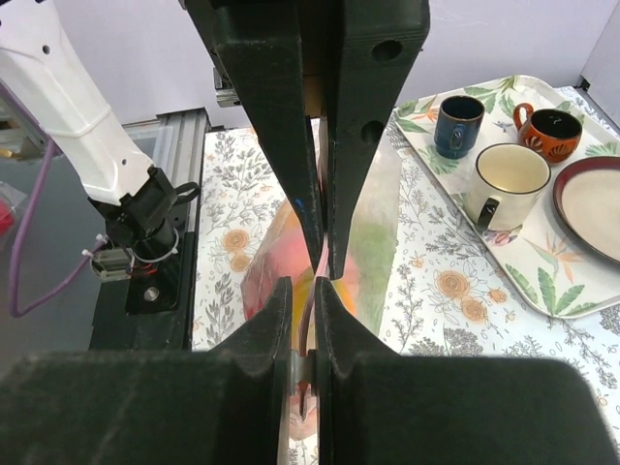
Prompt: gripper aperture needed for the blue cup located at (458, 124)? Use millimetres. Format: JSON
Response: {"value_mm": 63}

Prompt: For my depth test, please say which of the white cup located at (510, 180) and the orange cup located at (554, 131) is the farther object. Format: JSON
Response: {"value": "orange cup"}

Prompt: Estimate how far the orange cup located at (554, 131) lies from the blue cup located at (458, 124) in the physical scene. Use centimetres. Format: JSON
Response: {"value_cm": 15.5}

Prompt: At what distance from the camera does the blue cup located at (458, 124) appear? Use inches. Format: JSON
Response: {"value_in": 21.7}

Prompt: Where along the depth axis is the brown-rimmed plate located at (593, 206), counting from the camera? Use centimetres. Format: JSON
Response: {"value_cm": 52.7}

